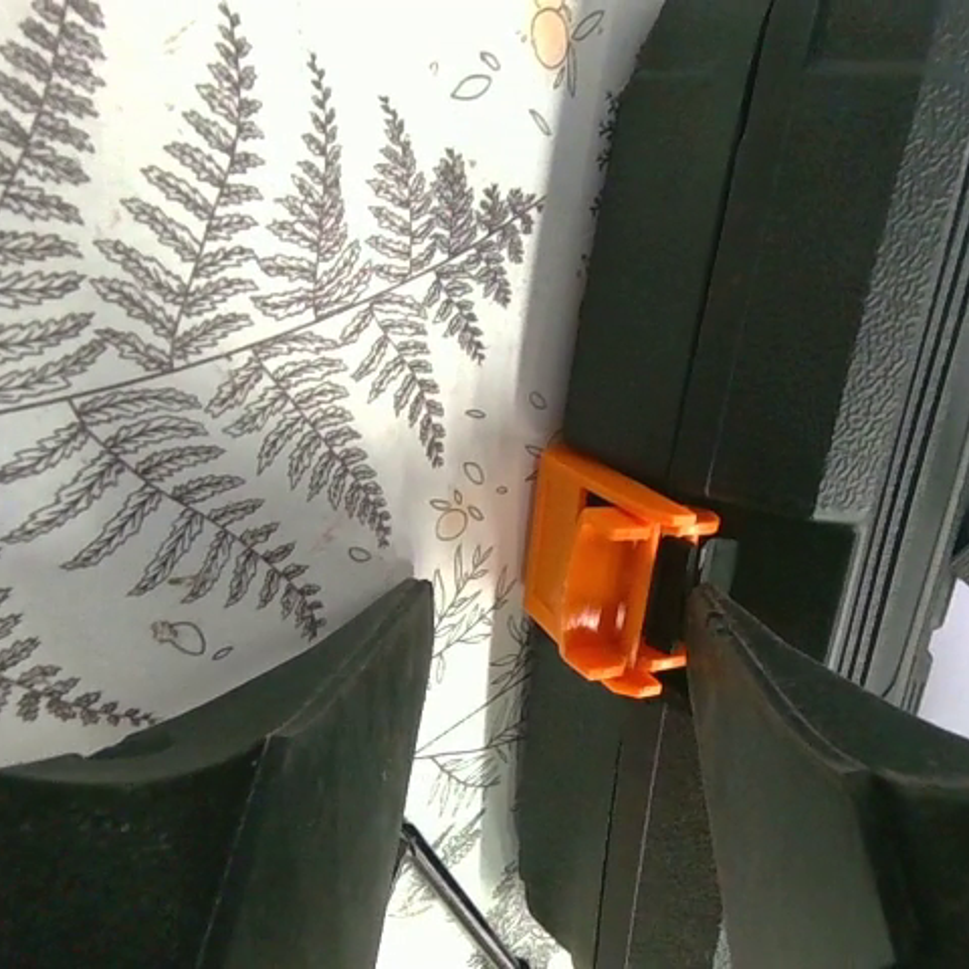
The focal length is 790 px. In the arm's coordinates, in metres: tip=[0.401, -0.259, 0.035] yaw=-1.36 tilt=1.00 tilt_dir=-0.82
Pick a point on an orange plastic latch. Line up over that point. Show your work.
Orange plastic latch: pixel (594, 550)
Going straight down, the gripper lands at: (554, 593)
Gap right in the picture ≈ 0.003 m
Gap up in the picture ≈ 0.011 m
Picture right, in the arm's axes = (cos(yaw), sin(yaw)) = (cos(-1.36), sin(-1.36)) = (0.209, -0.978)
Picture up, in the arm's axes = (-sin(yaw), cos(yaw)) = (0.978, 0.209)
Move = gap right · picture right + gap up · picture up = 0.003 · (0.209, -0.978) + 0.011 · (0.978, 0.209) = (0.011, -0.001) m
Target = tip + move = (0.401, -0.259) + (0.011, -0.001) = (0.412, -0.260) m
Distance to move = √(0.011² + (-0.001)²) = 0.011 m
Lined up before moving (within 0.02 m)? 0.011 < 0.02, so yes
